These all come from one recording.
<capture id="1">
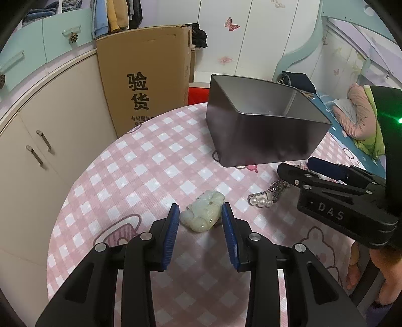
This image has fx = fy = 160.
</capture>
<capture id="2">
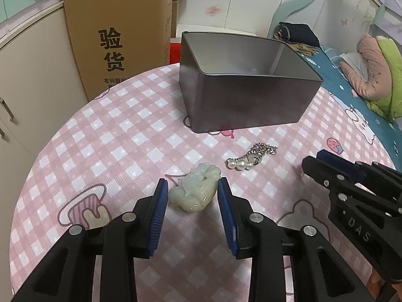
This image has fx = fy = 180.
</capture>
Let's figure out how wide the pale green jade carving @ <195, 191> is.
I'd say 2.5 centimetres.
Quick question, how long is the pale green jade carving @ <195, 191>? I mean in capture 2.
It comes to about 4.0 centimetres.
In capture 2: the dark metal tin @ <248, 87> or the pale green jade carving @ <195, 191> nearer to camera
The pale green jade carving is closer to the camera.
